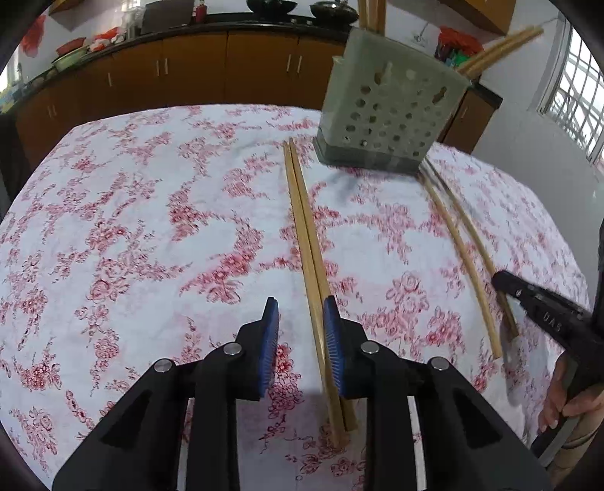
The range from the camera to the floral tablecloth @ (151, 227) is 15cm.
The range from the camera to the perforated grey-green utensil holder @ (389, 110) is 18cm.
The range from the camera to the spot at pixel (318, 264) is 15cm.
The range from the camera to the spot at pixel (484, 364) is 13cm.
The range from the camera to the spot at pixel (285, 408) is 10cm.
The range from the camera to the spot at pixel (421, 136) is 21cm.
